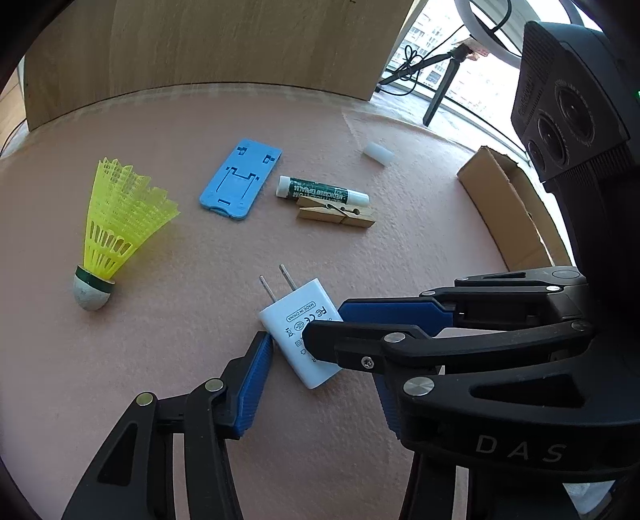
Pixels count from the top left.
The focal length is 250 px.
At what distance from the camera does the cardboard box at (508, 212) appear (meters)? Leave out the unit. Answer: 0.232
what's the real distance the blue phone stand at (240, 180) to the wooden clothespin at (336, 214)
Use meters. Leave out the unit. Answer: 0.075
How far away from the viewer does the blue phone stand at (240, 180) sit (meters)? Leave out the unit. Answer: 0.163
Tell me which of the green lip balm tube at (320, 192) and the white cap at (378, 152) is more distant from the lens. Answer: white cap
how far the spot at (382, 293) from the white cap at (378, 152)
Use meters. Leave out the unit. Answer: 0.151
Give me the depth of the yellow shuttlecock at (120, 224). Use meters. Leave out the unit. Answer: 0.097
